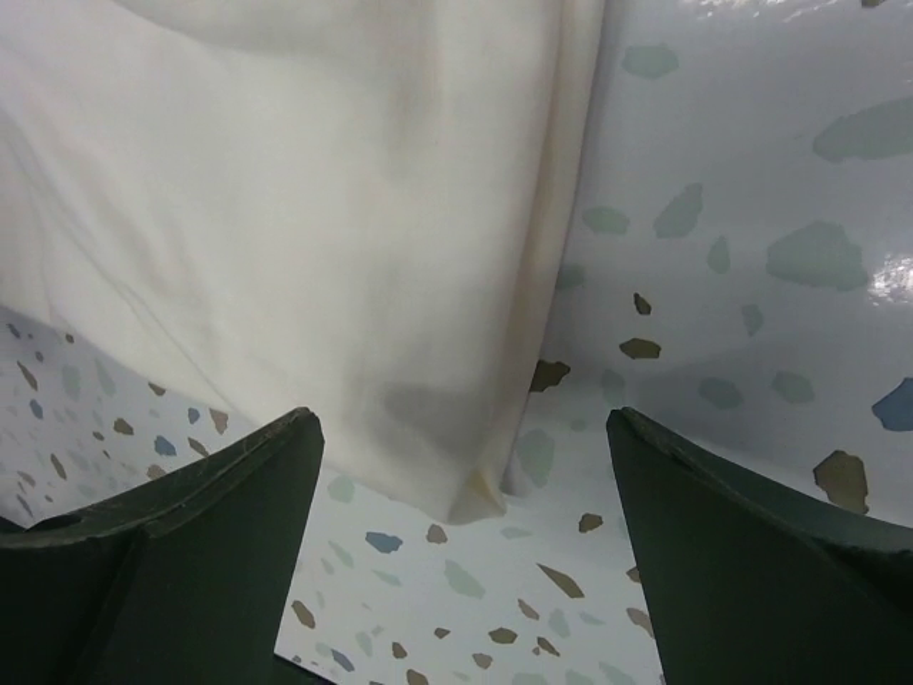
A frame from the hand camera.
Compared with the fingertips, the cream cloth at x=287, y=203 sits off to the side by 55 mm to the left.
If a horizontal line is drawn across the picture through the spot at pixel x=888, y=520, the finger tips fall above it.
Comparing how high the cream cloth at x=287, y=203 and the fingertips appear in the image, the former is higher.
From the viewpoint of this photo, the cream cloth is 176 mm away.
